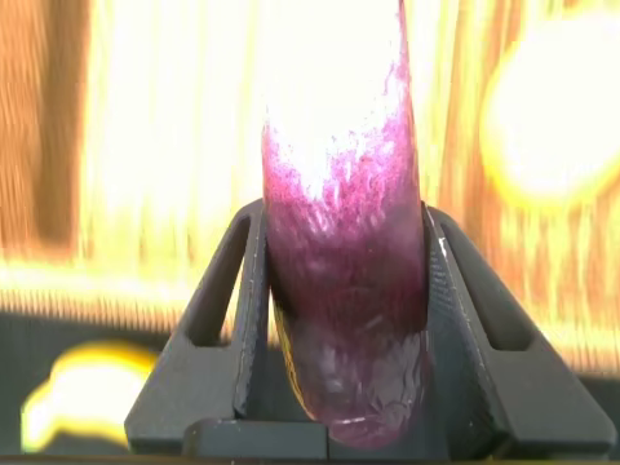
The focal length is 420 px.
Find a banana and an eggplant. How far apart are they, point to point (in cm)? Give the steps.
Banana: pixel (79, 404), depth ≈ 22.8 cm
Eggplant: pixel (341, 181), depth ≈ 9.6 cm
Offset in the image plane ≈ 17.0 cm
Depth offset = 22.8 − 9.6 = 13.2 cm
Distance = √(offset in the image plane² + depth offset²) = √(17.0² + 13.2²) = 21.5 cm
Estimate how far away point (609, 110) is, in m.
0.18
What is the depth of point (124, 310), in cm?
24.8
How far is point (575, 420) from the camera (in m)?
0.07
